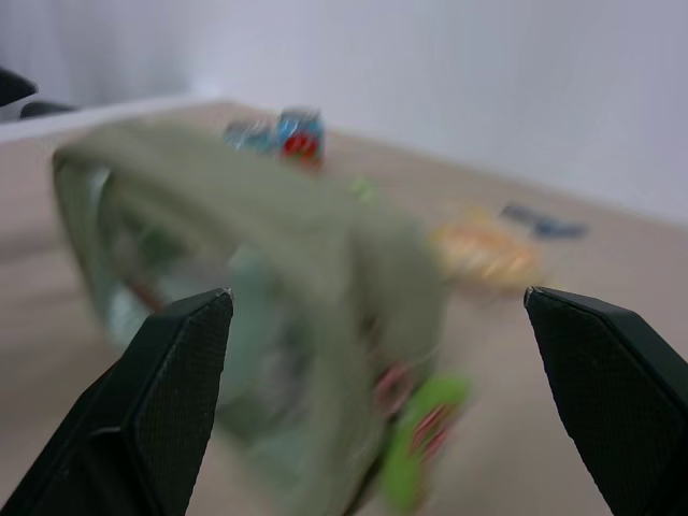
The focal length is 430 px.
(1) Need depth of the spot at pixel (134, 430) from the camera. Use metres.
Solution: Somewhere near 0.058m.
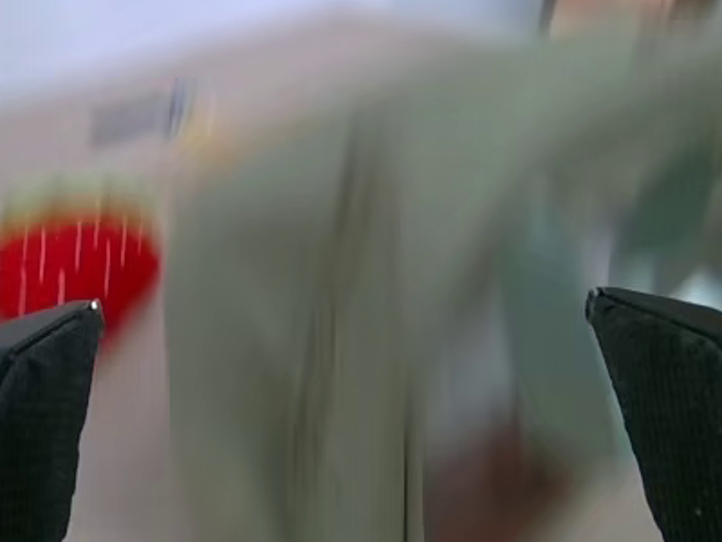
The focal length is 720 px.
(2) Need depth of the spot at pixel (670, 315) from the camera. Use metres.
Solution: Somewhere near 0.091m.
